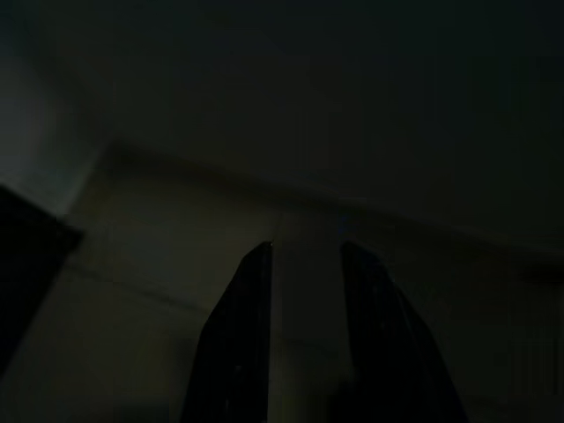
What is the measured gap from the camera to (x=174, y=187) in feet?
2.691

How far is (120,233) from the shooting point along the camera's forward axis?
0.780m

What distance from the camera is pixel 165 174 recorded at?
820 millimetres

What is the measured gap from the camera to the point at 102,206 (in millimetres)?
796

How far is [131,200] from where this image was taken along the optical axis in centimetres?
80.6

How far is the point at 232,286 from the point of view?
8.6 cm

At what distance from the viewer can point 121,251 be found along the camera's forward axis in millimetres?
767

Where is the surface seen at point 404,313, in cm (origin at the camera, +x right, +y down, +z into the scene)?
(2.6, 2.1, 7.4)

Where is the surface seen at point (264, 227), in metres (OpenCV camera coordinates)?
(-0.039, 0.036, 0.784)

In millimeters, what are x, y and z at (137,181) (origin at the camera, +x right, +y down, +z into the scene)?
(-339, -72, 821)

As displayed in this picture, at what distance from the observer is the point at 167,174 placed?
818mm

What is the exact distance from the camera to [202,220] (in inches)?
31.35

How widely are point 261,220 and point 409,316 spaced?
72.1 cm
